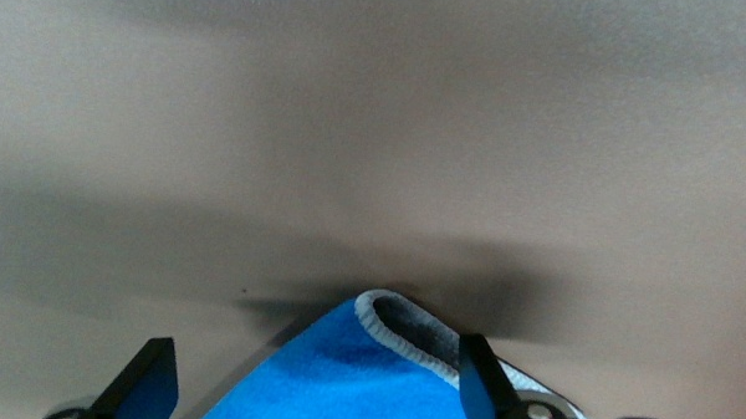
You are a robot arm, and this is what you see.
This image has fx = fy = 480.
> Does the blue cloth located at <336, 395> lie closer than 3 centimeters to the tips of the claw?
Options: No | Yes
Yes
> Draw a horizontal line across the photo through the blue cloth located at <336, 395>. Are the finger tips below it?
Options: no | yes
no
